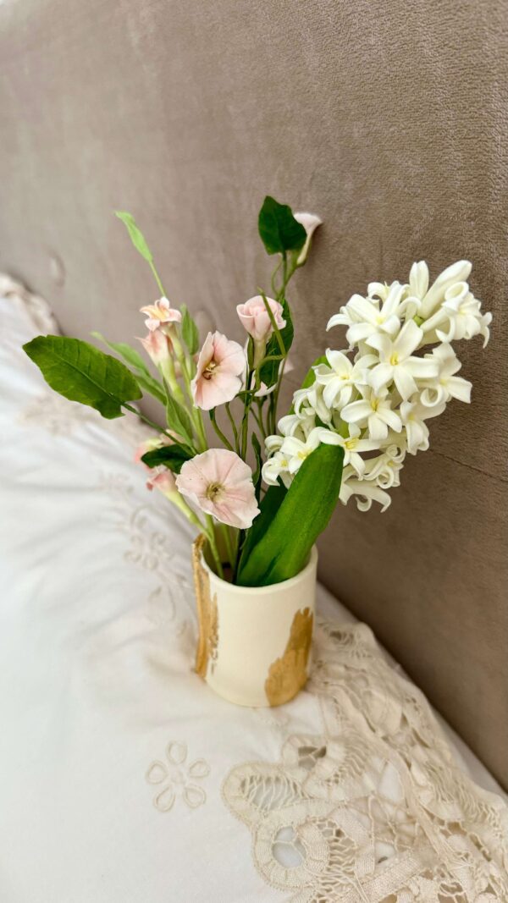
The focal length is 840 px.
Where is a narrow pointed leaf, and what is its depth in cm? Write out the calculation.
Pixel: (84, 373)
Edge pixels: (28, 342), (133, 400)
Size in the image = sqrt((133 - 28)**2 + (400 - 342)**2) = 120 px
Physical size ~ 6.8 cm
Depth = focal length * physical size / size in the image = 840 * 6.8 / 120 = 47.6 cm
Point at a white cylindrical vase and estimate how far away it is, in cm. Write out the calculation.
Pixel: (254, 635)
Edge pixels: (201, 536), (270, 705)
Size in the image = sqrt((270 - 201)**2 + (705 - 536)**2) = 183 px
Physical size ~ 12.4 cm
Depth = focal length * physical size / size in the image = 840 * 12.4 / 183 = 56.9 cm
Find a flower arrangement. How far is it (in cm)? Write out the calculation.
Pixel: (245, 403)
Edge pixels: (64, 395), (487, 338)
Size in the image = sqrt((487 - 64)**2 + (395 - 338)**2) = 427 px
Physical size ~ 24.2 cm
Depth = focal length * physical size / size in the image = 840 * 24.2 / 427 = 47.6 cm
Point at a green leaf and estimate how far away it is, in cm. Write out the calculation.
Pixel: (296, 521)
Edge pixels: (256, 584), (339, 447)
Size in the image = sqrt((339 - 256)**2 + (584 - 447)**2) = 160 px
Physical size ~ 9.7 cm
Depth = focal length * physical size / size in the image = 840 * 9.7 / 160 = 50.9 cm
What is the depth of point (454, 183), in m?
0.474
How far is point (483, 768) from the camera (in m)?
0.626
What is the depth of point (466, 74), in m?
0.448
